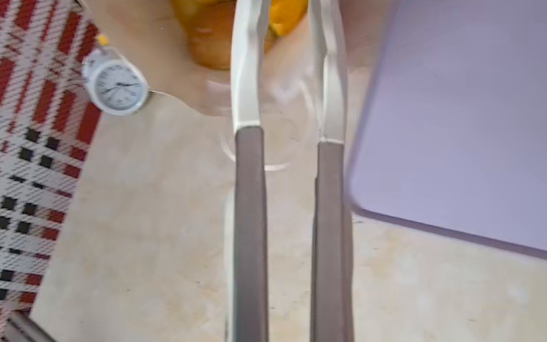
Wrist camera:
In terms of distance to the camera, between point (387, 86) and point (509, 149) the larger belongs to point (387, 86).
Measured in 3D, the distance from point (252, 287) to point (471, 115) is 36.2 cm.
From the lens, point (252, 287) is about 9.1 cm away.
